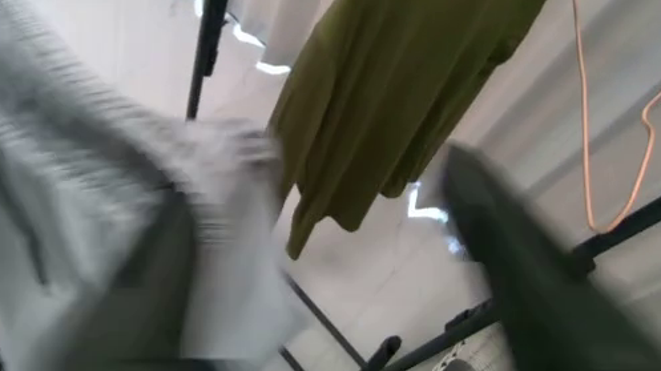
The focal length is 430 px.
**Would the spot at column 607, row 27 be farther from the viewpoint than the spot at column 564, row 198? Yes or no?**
No.

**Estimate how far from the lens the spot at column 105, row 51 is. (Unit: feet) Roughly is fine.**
Approximately 5 feet.

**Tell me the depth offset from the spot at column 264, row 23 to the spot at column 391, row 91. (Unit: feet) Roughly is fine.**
Approximately -3 feet.

